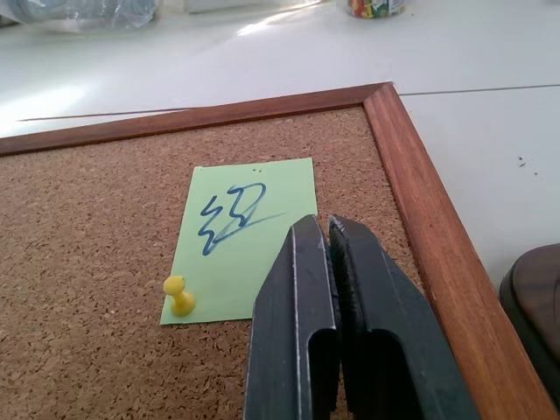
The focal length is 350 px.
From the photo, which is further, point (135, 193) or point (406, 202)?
point (135, 193)

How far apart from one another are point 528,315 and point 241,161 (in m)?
0.124

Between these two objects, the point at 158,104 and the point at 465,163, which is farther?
the point at 158,104

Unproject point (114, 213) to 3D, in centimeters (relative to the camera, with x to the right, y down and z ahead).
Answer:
(-7.2, 0.2, 15.3)

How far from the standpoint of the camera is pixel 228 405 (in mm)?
92

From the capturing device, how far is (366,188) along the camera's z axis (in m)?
0.140

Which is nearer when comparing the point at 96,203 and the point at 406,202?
the point at 406,202

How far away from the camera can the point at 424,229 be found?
0.386 ft

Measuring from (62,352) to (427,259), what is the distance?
0.121 meters

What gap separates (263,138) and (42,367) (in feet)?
0.422

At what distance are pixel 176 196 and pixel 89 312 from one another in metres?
0.059

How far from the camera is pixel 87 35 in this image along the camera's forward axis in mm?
354

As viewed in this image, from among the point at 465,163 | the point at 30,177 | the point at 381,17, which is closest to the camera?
the point at 465,163

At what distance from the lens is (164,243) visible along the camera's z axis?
0.136 m

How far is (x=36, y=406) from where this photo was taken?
0.099 metres

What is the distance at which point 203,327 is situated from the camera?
0.357ft

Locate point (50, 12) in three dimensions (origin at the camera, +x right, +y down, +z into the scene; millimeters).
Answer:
(-250, -218, 377)

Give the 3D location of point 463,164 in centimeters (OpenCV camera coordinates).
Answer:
(8.2, -1.9, 15.0)

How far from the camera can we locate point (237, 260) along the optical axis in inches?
4.93

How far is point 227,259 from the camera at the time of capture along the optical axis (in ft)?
0.414

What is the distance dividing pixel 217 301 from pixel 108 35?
344 millimetres

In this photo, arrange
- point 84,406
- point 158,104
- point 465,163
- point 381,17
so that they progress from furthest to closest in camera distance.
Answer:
point 381,17 → point 158,104 → point 465,163 → point 84,406

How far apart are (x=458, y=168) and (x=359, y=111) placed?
5.7cm
